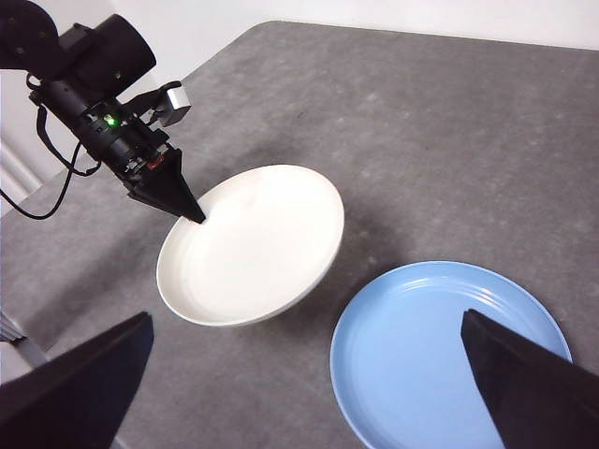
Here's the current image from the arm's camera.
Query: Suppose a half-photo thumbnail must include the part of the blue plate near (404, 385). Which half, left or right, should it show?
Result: Right.
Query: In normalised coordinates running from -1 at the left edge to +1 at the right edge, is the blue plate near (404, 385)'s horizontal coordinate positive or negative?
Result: Positive.
